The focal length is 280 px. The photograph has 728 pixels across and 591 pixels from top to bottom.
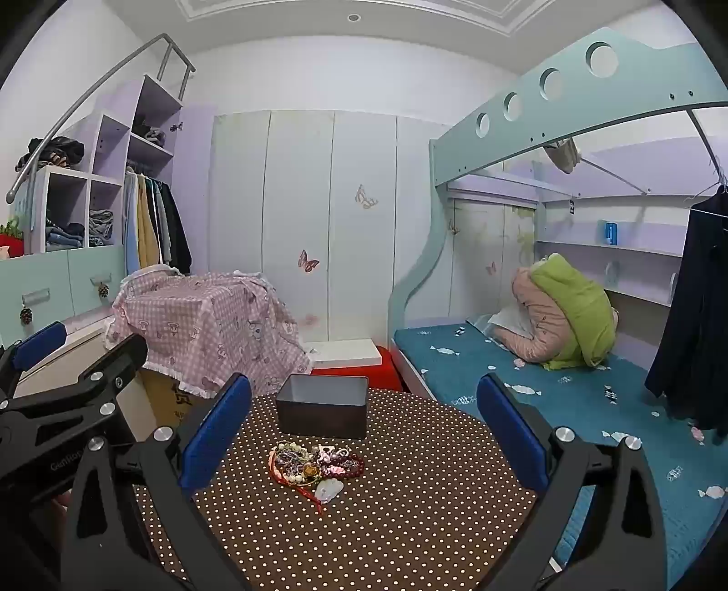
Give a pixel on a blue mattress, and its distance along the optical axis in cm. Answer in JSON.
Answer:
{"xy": [546, 396], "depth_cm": 91.6}

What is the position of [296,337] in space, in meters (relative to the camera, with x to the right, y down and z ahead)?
(-0.350, 0.219, 1.446)

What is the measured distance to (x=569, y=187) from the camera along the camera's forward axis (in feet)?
4.72

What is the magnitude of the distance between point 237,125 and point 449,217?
1.49 metres

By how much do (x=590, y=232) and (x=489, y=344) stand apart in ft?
3.30

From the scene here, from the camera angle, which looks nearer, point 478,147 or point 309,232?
point 478,147

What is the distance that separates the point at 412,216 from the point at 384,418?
4.695 feet

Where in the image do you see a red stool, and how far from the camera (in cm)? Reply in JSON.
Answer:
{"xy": [382, 368], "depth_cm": 145.9}

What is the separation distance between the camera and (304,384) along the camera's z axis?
1.506 ft

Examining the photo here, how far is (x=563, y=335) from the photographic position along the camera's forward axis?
3.535ft

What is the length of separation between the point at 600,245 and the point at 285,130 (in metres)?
2.00

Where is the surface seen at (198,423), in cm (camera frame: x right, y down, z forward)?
(-5.3, 4.1, 7.2)

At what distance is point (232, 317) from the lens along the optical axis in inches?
40.88

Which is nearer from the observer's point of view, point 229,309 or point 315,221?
point 229,309

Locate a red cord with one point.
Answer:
(306, 495)

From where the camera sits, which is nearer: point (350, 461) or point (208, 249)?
point (350, 461)

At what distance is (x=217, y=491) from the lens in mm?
266

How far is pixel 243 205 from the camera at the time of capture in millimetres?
1505

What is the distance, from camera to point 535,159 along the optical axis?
1703mm

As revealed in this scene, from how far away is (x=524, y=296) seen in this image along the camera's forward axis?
135.2 cm
